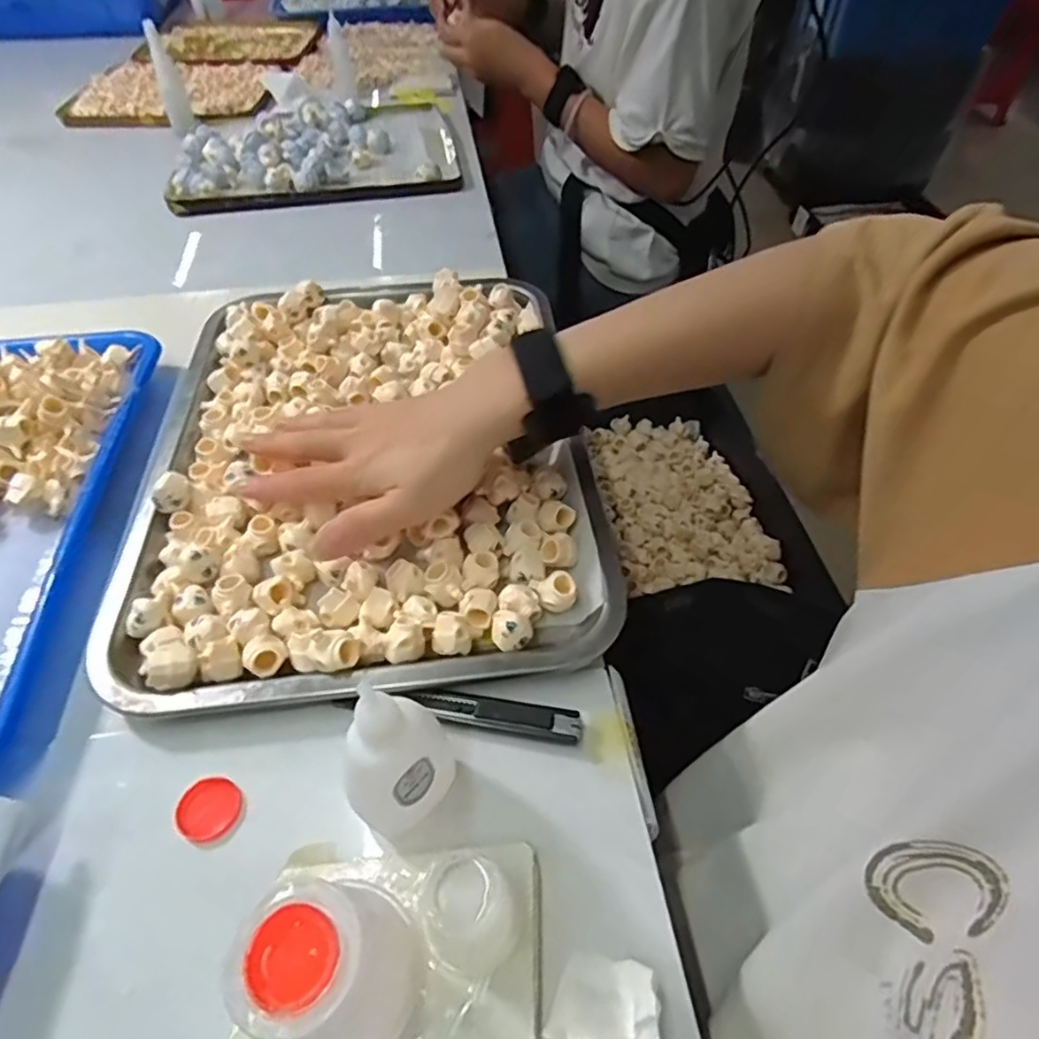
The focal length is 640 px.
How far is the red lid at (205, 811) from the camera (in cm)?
27.3
